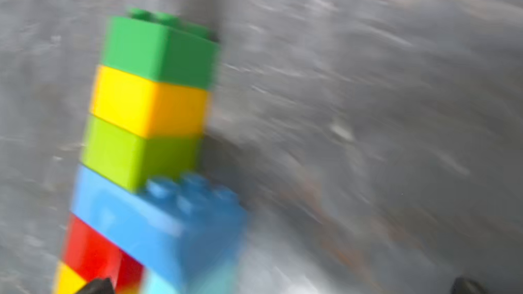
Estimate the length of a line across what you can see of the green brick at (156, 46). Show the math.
Actual size ≈ 4.2 cm
Edges: (106, 37), (214, 58)
Apparent size = √((214 − 106)² + (58 − 37)²) = 110 px
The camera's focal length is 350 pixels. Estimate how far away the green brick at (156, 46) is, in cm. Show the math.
Depth = focal length × actual size / apparent size = 350 × 4.2 / 110 = 13.4 cm
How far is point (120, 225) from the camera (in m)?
0.125
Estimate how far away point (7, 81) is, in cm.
23.2
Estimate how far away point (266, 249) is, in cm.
13.2
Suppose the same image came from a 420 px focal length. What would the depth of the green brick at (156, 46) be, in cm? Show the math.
Depth = focal length × actual size / apparent size = 420 × 4.2 / 110 = 16.0 cm
